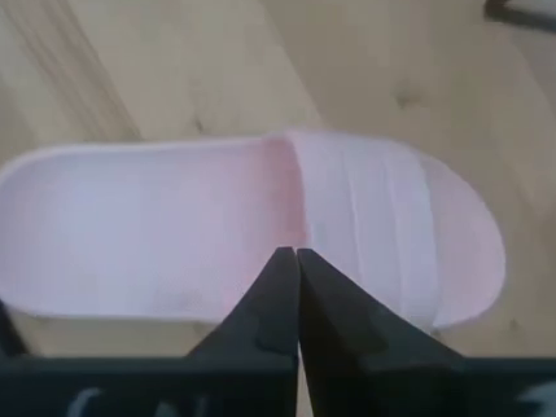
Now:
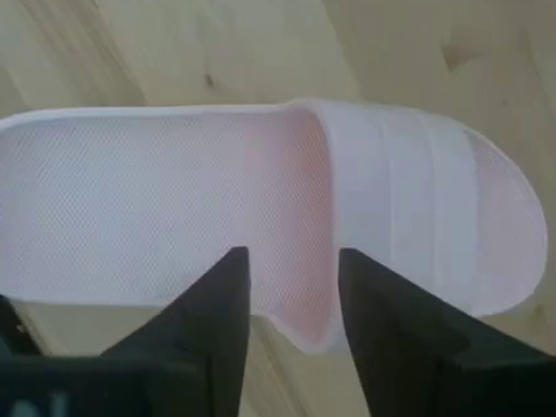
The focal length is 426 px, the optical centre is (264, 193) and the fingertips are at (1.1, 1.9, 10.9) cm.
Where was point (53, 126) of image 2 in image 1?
[67, 159]
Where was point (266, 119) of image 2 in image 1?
[246, 149]
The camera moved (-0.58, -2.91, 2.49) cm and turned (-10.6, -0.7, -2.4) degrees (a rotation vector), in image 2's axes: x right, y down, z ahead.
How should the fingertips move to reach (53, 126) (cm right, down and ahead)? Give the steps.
Match in image 1: (67, 159)
Lens distortion: small
Without the rotation = (67, 159) rotated by (10.6, 0.7, 2.4) degrees = (70, 69)
Parallax in y = 69 - 126 = -57 px
Pixels from centre = 69 - 193 = -124 px
Depth = (focal length * move down - pixels from centre * move ahead) / parallax = (426 * (-2.91) - (-124) * 2.49) / (-57) = (-1239.66 - (-308.76)) / (-57) = -930.9 / (-57) = 16.3 cm
Right of the camera = (x - centre x) * depth / focal length = (53 - 264) * 16.3 / 426 = -8.1 cm
Down from the camera = (y - centre y) * depth / focal length = (126 - 193) * 16.3 / 426 = -2.6 cm
Offset = (right, down, depth) - fingertips = (-8.1, -2.6, 16.3) - (1.1, 1.9, 10.9) = (-9.2, -4.5, 5.4) cm
Between the fingers? no
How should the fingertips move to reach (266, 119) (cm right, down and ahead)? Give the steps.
Match in image 1: (246, 149)
Lens distortion: small
Without the rotation = (246, 149) rotated by (10.6, 0.7, 2.4) degrees = (254, 66)
Parallax in y = 66 - 119 = -53 px
Pixels from centre = 66 - 193 = -127 px
Depth = (focal length * move down - pixels from centre * move ahead) / parallax = (426 * (-2.91) - (-127) * 2.49) / (-53) = (-1239.66 - (-316.23)) / (-53) = -923.43 / (-53) = 17.4 cm
Right of the camera = (x - centre x) * depth / focal length = (266 - 264) * 17.4 / 426 = 0.1 cm
Down from the camera = (y - centre y) * depth / focal length = (119 - 193) * 17.4 / 426 = -3.0 cm
Offset = (right, down, depth) - fingertips = (0.1, -3.0, 17.4) - (1.1, 1.9, 10.9) = (-1.0, -4.9, 6.5) cm
Between the fingers? no
